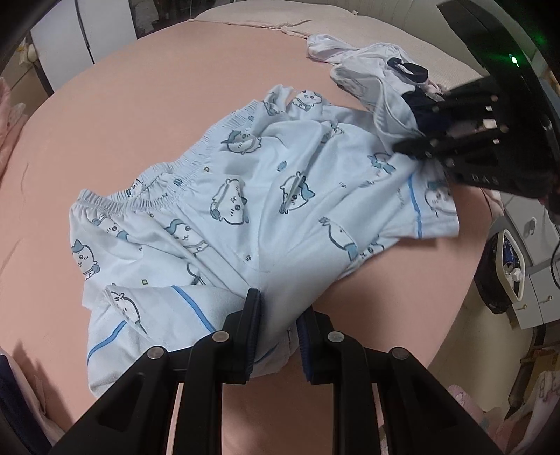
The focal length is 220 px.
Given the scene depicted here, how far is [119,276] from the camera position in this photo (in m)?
0.14

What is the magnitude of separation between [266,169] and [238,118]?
73 millimetres

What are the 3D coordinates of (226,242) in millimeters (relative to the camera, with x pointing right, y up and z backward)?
(-36, -1, -150)

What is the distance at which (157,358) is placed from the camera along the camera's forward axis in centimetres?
6.0

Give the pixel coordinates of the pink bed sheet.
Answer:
(174,88)

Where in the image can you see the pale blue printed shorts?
[251, 196]

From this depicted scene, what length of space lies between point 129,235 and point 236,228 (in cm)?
9.2

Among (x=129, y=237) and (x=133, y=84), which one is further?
(x=133, y=84)

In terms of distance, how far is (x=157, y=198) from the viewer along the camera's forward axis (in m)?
0.16

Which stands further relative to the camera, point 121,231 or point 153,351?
point 121,231

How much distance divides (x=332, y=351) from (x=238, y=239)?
102 mm

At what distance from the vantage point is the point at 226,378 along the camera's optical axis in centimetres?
6.4

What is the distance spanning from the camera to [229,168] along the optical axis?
16.7cm

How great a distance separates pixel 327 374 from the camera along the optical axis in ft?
0.21

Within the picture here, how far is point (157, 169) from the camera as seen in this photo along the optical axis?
17.4 centimetres

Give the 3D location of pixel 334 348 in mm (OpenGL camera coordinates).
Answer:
(21, -39, -70)

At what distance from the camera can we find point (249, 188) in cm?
16.6

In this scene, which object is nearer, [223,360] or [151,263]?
[223,360]
